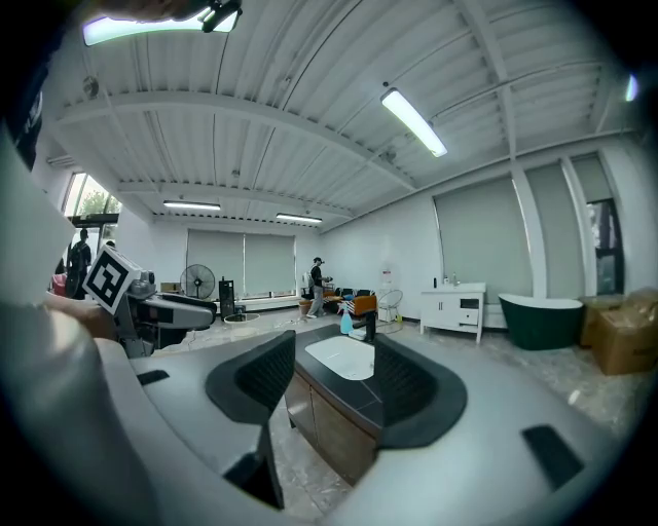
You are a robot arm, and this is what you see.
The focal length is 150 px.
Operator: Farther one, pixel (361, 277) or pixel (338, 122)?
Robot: Pixel (361, 277) sits farther back.
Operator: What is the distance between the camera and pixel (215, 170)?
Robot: Looks like 1.96 meters.
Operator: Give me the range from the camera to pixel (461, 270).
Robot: The depth is 2.23 meters.
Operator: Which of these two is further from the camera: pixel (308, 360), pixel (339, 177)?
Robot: I'd go with pixel (339, 177).
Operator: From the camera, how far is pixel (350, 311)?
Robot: About 3.51 meters.
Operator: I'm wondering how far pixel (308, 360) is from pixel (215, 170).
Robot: Approximately 2.92 meters.
